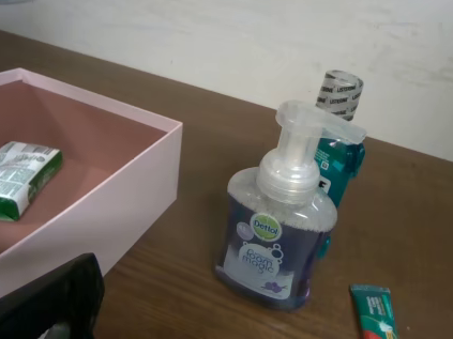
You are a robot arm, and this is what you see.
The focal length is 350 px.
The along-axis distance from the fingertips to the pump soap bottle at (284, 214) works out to 124mm.
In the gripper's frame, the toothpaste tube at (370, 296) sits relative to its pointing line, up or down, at 172mm down.
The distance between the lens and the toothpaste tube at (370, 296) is 298mm.
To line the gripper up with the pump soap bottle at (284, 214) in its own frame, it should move 10mm right and 70mm down.
